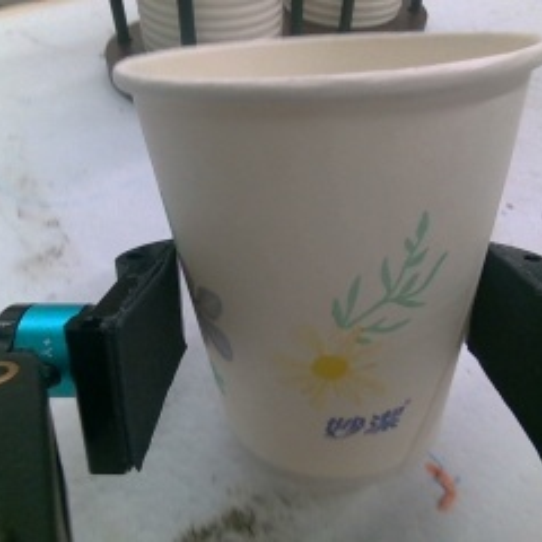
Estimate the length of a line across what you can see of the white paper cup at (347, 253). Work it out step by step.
True size ≈ 8.8 cm
Edges: (330, 37), (365, 473)
Size in the image = √((365 − 330)² + (473 − 37)²) = 437 px
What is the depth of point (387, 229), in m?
0.064
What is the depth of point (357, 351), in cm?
7.6
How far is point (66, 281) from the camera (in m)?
0.159
